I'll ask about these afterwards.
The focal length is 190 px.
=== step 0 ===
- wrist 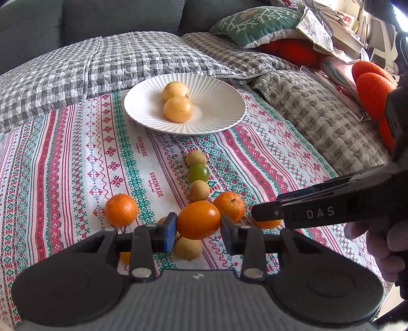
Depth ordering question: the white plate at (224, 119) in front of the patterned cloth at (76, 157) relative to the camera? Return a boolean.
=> false
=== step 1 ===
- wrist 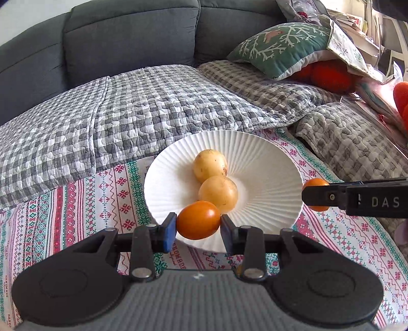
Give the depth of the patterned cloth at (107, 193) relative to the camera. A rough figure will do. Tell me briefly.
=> Approximately 275 mm.
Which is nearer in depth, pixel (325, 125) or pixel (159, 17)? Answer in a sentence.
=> I'd say pixel (325, 125).
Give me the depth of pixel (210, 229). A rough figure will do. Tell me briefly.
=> Approximately 141 mm.
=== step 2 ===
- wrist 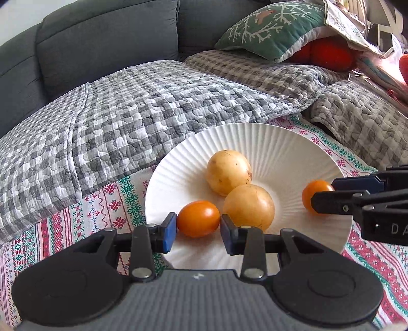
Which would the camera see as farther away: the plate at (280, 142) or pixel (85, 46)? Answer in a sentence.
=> Pixel (85, 46) is more distant.
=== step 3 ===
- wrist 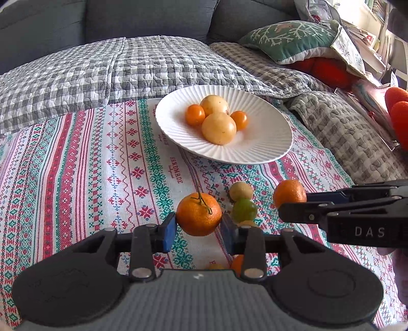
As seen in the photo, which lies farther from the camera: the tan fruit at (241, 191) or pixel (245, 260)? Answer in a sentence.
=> The tan fruit at (241, 191) is farther.
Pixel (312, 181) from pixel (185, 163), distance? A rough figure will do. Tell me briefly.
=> About 197 mm apart.
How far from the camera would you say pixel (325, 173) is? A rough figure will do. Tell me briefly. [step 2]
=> Depth: 180 mm.
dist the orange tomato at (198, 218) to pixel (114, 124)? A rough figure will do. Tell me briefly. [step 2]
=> 205 mm or so.
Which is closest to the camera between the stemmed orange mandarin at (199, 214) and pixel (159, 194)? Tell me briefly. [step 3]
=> Should be the stemmed orange mandarin at (199, 214).
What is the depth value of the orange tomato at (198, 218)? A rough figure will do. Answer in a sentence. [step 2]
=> That's 141 mm.
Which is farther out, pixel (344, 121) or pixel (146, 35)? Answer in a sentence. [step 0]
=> Pixel (146, 35) is further away.
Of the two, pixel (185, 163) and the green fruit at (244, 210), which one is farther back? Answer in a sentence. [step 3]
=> Pixel (185, 163) is more distant.
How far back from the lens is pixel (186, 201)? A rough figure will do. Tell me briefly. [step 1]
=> Around 250 mm.
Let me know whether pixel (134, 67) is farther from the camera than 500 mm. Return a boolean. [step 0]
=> false
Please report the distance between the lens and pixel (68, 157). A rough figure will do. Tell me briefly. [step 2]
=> Approximately 221 mm.
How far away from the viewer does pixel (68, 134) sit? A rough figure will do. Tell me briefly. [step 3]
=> Estimated at 265 mm.
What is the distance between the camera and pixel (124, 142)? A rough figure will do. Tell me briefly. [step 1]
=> 314 mm, roughly.
